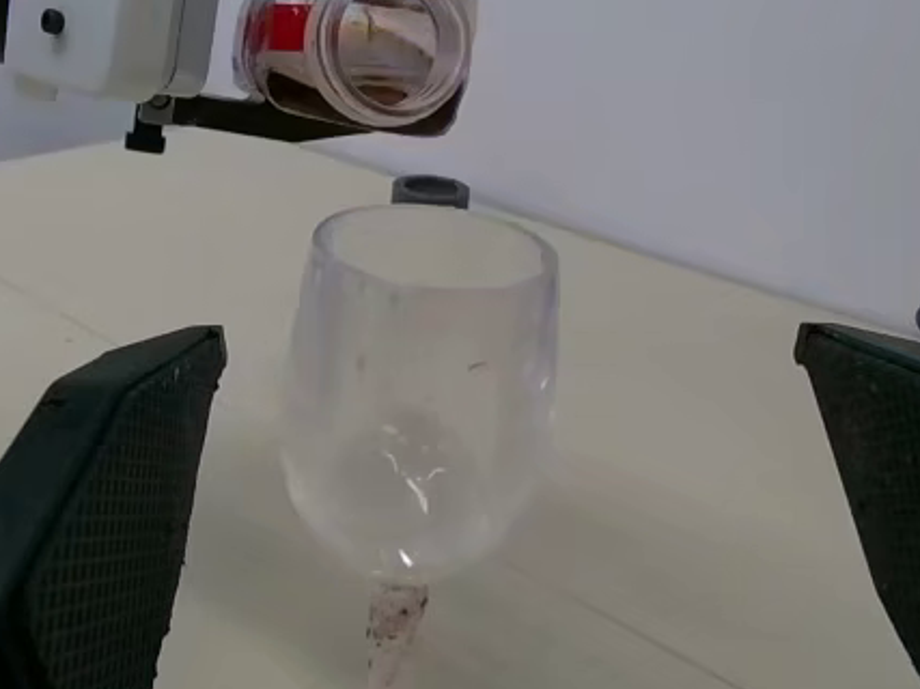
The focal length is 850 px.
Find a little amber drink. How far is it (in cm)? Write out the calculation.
Position in the image: (313, 93)
Endpoints: (242, 12), (468, 68)
Size in the image = √((468 − 242)² + (68 − 12)²) = 233 px
Actual size ≈ 5.9 cm
Distance = focal length × actual size / size in the image = 850 × 5.9 / 233 = 21.5 cm
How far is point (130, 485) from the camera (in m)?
0.073
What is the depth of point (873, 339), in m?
0.092
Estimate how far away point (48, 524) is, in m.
0.062
